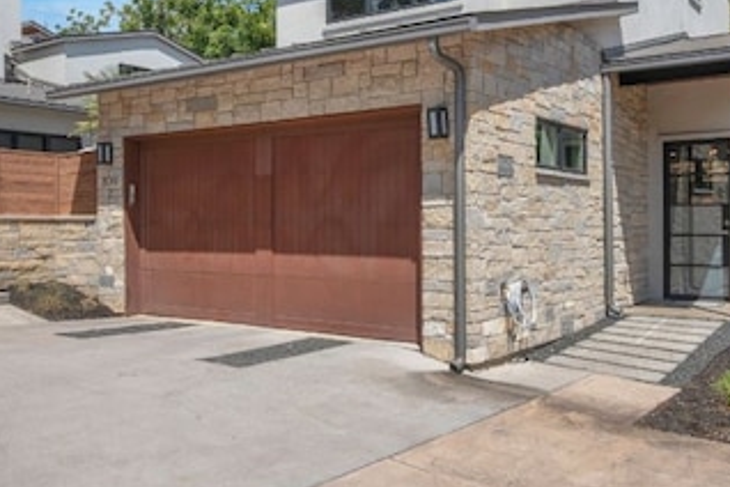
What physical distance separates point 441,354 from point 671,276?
556 centimetres

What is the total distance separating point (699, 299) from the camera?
11862mm

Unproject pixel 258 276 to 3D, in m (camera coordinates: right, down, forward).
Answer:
(-1.48, 0.46, 10.70)

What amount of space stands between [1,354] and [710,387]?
754cm

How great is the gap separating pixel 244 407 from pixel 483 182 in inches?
139

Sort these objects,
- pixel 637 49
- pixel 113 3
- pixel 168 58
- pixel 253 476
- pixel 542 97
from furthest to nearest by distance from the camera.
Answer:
pixel 113 3, pixel 168 58, pixel 637 49, pixel 542 97, pixel 253 476

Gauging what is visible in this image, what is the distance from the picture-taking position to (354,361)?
8395mm

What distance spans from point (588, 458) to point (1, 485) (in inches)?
157

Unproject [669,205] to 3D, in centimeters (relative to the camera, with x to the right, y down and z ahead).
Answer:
(484, -61, 1226)

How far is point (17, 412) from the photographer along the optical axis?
6.34m

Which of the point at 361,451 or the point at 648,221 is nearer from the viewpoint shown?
the point at 361,451

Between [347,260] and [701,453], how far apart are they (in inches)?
194

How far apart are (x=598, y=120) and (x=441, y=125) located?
3471 millimetres

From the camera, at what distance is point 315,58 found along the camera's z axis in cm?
909

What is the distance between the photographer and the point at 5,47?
68.0 feet

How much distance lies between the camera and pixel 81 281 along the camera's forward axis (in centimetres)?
1308

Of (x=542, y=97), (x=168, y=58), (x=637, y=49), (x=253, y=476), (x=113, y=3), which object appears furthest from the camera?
(x=113, y=3)

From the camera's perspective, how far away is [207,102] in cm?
1081

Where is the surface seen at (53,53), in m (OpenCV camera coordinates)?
(-8.39, -5.12, 20.57)

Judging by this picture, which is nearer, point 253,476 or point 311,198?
point 253,476

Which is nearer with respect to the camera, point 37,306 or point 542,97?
point 542,97

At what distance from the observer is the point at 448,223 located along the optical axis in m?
8.28

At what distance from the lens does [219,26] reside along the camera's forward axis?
29.6 m
